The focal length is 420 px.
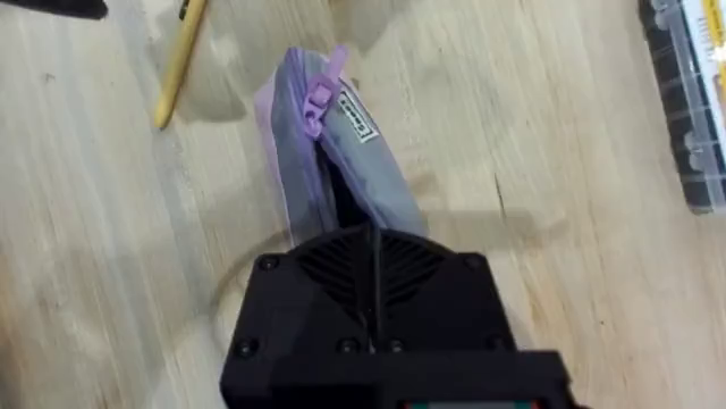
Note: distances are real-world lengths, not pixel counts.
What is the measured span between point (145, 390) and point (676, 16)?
0.47 metres

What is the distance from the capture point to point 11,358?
0.32 m

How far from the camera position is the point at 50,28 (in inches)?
12.47

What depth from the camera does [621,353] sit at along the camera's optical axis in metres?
0.32

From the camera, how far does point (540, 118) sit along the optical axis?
1.043 ft

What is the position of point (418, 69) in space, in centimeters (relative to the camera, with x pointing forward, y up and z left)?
(31.7, 9.8, -3.8)

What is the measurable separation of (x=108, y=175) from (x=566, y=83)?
0.36 metres

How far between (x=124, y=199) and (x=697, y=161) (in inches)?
16.69

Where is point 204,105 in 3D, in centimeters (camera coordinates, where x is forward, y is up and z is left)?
(31.8, 7.2, 12.5)

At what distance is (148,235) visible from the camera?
1.047ft

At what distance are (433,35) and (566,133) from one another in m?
0.13

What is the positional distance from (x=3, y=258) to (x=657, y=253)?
0.50 meters

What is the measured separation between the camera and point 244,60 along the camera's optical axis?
1.040 feet

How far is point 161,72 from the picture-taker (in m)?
0.32

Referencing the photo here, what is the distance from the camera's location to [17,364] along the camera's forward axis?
0.32 metres

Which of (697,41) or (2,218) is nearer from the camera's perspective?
(697,41)

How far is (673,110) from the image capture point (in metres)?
0.31

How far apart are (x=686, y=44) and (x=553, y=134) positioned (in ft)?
0.33

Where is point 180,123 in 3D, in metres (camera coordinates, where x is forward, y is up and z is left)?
(0.318, 0.058, 0.143)

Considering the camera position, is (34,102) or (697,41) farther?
(34,102)
